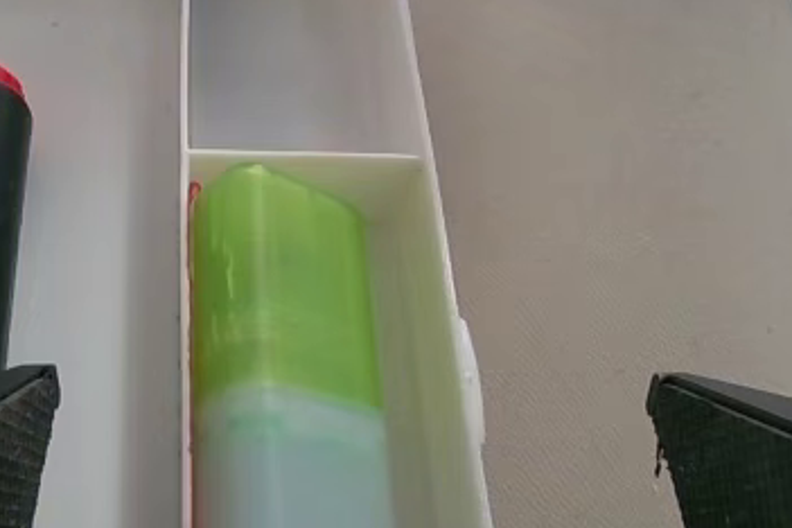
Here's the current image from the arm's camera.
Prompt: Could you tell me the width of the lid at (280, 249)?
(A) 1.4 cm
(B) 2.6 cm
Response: B

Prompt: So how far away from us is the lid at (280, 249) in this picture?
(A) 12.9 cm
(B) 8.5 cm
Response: A

